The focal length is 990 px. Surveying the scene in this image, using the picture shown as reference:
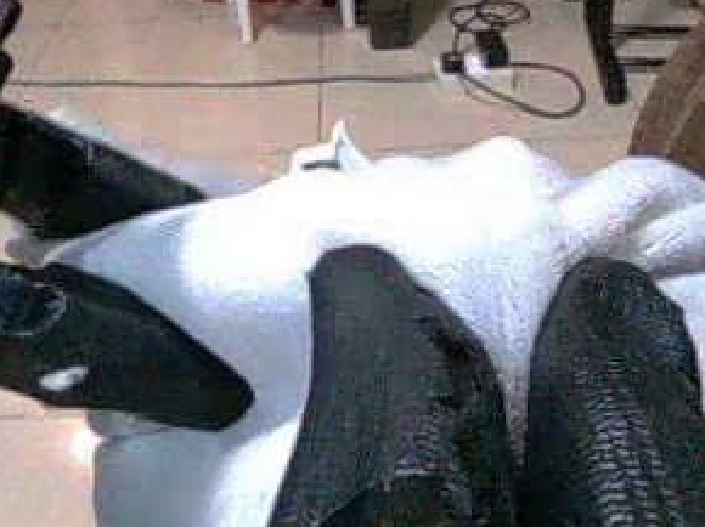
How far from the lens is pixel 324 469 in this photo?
0.067 metres

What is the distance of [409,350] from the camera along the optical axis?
7.4 cm

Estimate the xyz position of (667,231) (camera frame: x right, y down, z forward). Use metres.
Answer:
(0.038, -0.004, 0.117)

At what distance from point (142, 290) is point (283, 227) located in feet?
0.086

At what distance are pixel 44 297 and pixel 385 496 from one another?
9.5 cm

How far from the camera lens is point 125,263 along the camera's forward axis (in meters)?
0.153

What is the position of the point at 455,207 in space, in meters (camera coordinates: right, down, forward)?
(0.011, -0.006, 0.109)

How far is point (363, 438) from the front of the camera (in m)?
0.068

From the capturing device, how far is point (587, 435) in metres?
0.068

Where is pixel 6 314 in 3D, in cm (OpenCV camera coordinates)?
(-4.9, 0.7, 14.4)

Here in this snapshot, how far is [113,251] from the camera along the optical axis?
0.507ft

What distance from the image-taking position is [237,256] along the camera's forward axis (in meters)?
0.141

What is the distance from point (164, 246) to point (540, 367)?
84mm

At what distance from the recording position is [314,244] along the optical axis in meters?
0.133

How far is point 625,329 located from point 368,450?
0.081ft

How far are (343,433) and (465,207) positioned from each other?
4.5cm

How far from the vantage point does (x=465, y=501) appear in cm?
6.2

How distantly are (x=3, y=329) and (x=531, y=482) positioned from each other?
9.7 centimetres
